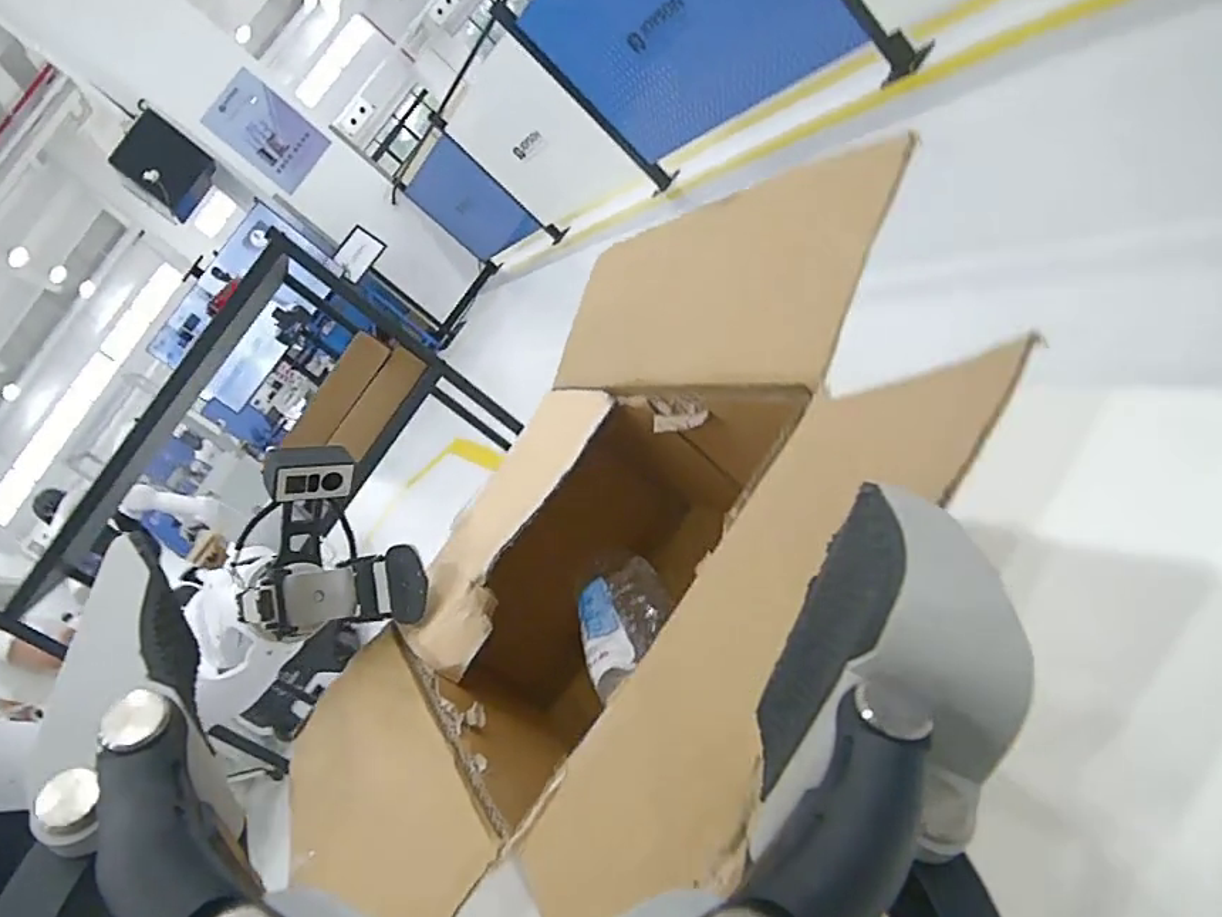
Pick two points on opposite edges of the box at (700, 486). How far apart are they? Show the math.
True size ≈ 35.8 cm
Opposite edges: (466, 897), (899, 140)
Size in the image = sqrt((899 - 466)^2 + (897 - 140)^2) = 872 px
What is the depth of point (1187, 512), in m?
0.29
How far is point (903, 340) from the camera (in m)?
1.42
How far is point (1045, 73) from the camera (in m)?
1.55
